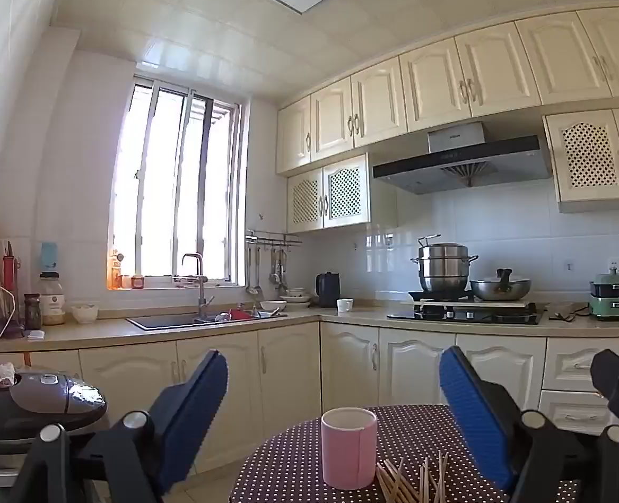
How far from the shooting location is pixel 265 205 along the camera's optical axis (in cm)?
237.7

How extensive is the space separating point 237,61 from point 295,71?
0.419 m

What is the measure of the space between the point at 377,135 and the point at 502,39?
0.980 metres

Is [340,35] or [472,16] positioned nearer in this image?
[472,16]

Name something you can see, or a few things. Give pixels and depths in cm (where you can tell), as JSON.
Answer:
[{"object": "pink cup", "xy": [349, 447], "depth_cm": 36.9}, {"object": "black rice cooker", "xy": [38, 402]}, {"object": "sink", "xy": [195, 320]}]

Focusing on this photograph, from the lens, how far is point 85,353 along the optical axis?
947 mm

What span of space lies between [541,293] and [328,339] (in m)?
1.223

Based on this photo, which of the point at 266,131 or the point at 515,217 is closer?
the point at 515,217

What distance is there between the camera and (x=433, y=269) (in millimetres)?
1595

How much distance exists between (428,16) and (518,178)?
1.073 m

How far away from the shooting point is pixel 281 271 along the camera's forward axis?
2391mm

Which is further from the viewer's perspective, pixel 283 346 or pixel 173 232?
pixel 173 232

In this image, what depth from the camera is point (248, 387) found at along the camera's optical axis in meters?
1.459

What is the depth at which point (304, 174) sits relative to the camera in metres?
2.403

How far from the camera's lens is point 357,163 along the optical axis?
2.048 metres

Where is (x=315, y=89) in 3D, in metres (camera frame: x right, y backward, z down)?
(0.033, -2.269, -1.237)

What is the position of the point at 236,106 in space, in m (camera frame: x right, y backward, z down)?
(-0.588, -2.349, -1.139)

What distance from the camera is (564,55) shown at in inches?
41.08
